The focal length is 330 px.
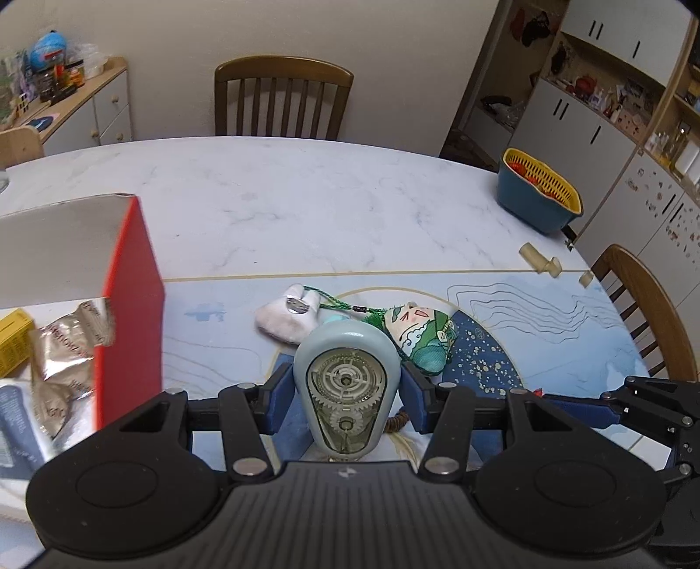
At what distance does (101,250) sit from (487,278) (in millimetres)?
413

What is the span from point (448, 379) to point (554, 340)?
0.175 metres

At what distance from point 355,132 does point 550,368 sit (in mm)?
1141

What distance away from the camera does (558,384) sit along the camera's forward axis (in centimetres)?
29.9

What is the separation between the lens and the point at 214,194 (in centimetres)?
37.3

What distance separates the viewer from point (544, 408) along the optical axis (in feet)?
0.254

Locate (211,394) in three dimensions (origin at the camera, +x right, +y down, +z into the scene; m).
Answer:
(-0.103, 0.078, 0.226)

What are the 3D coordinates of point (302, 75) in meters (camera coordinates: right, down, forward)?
(-0.143, -0.699, 0.886)

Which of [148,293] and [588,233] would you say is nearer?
[148,293]

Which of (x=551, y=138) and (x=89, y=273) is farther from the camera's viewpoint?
(x=551, y=138)

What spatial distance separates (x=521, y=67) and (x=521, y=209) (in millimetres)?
2743

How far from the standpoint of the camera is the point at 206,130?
1011 mm

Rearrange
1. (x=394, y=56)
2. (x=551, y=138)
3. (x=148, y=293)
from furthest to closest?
(x=551, y=138), (x=394, y=56), (x=148, y=293)

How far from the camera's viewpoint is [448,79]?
1052 millimetres

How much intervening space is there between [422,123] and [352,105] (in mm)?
315

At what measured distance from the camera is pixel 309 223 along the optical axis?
1.221 ft

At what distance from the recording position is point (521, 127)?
6.809 ft

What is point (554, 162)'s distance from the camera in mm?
1849

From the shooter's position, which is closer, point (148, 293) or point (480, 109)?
point (148, 293)

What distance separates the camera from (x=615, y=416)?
0.444 ft

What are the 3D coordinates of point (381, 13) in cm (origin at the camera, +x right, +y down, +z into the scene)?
(12.0, -94.0, 80.5)

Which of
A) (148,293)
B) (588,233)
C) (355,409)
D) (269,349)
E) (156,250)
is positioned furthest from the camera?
(588,233)

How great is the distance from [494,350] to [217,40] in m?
1.130
